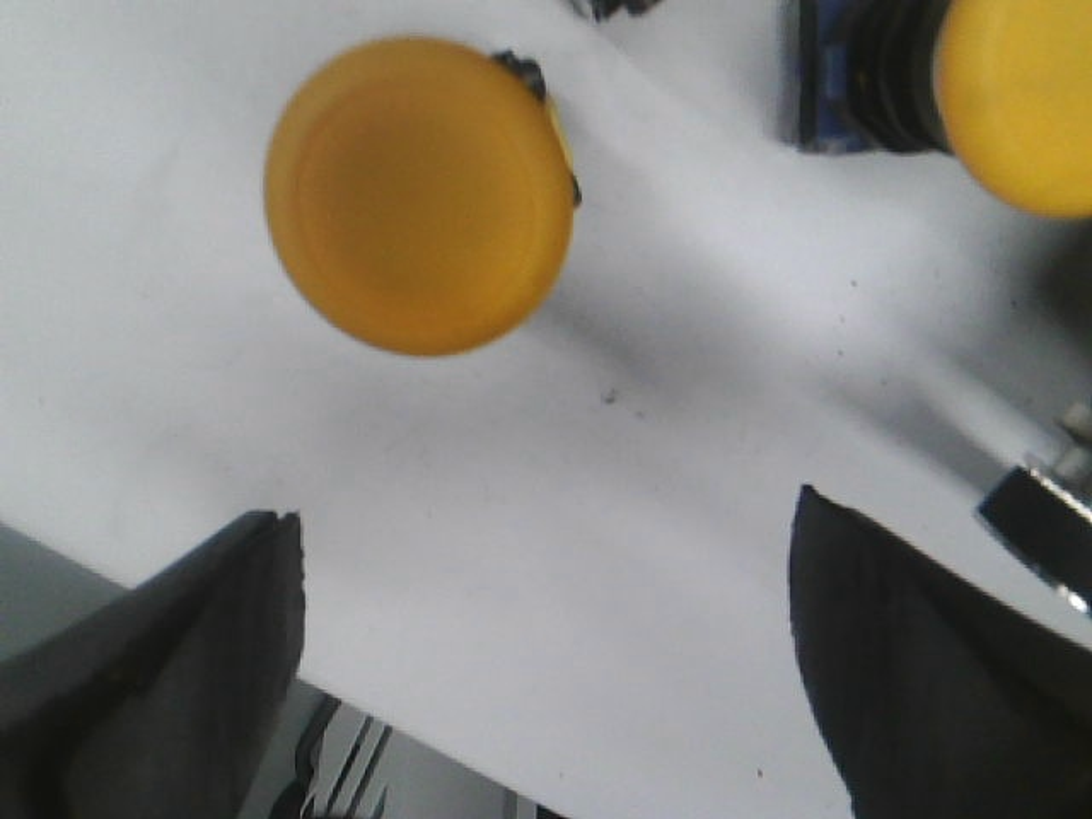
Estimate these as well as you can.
The yellow button located at (418, 174) is approximately 38 millimeters in width.
Measured from the camera, the yellow button located at (418, 174) is 102 millimeters away.
